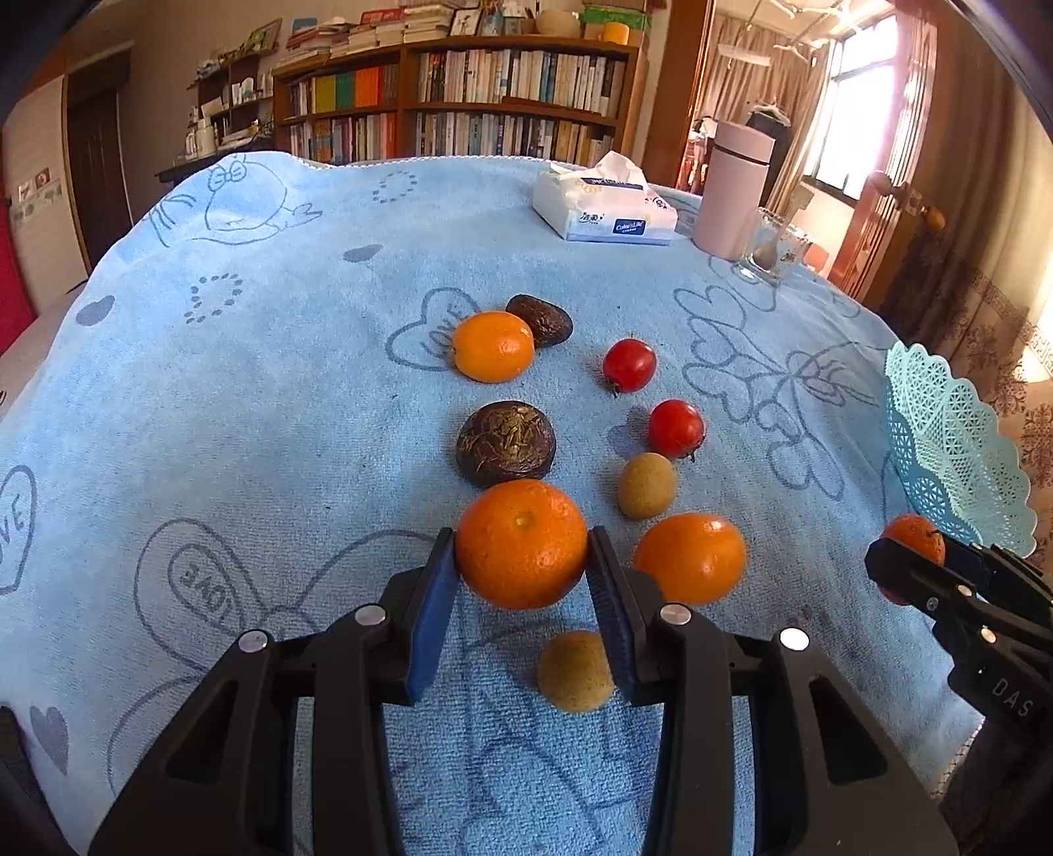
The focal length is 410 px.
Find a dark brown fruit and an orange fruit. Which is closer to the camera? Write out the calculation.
Dark brown fruit: pixel (506, 441), depth ≈ 15.6 cm
Orange fruit: pixel (520, 545), depth ≈ 10.4 cm
Compare the depths: 10.4 < 15.6
Closer to the camera: orange fruit
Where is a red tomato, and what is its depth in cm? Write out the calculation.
Pixel: (630, 363)
Edges: (616, 343), (643, 386)
Size in pixels = √((643 - 616)² + (386 - 343)²) = 51 px
Physical size ≈ 2.7 cm
Depth = focal length × physical size / size in pixels = 410 × 2.7 / 51 = 21.7 cm
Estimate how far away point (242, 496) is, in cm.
14.3
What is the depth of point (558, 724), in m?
0.10
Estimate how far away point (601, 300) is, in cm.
27.0
